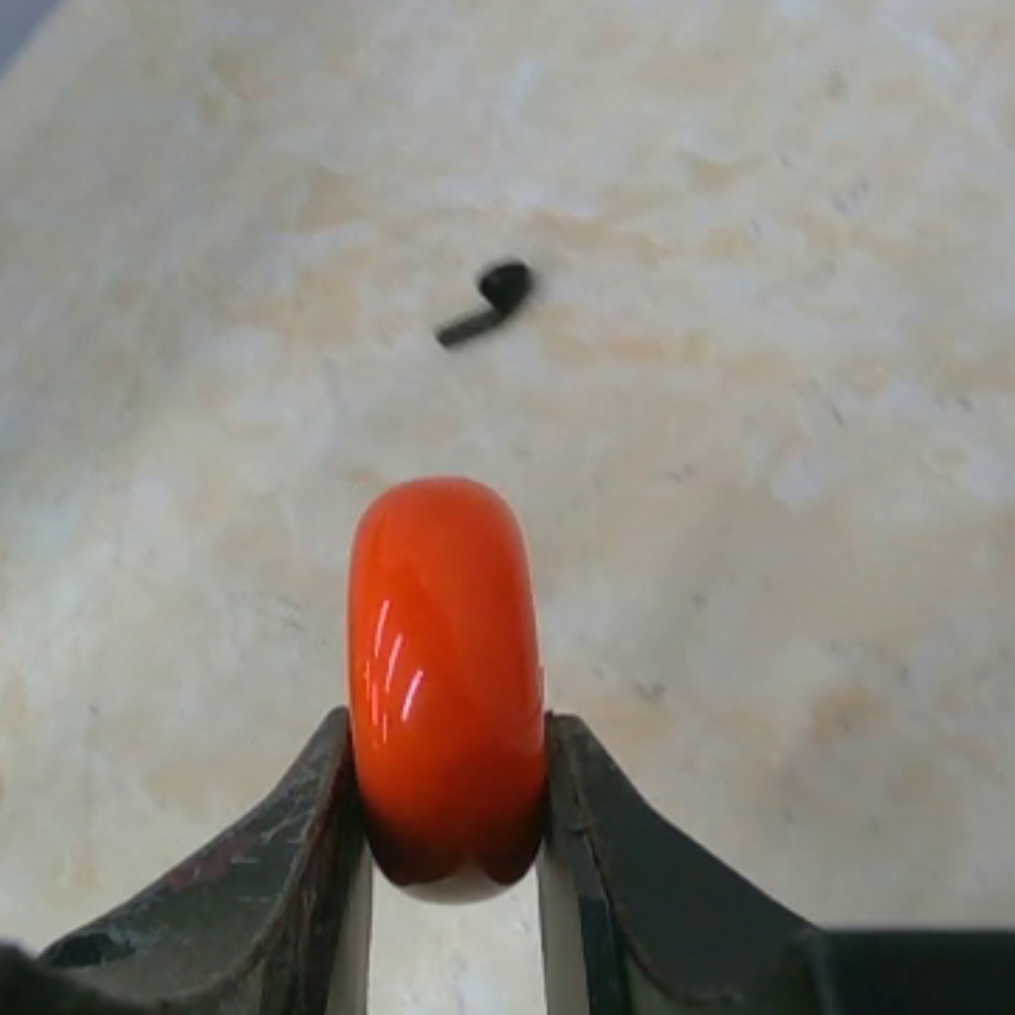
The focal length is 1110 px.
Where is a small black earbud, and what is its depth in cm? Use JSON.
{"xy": [506, 283], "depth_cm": 30.9}
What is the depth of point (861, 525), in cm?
23.3
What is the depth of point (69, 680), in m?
0.351
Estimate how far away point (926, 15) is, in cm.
27.9
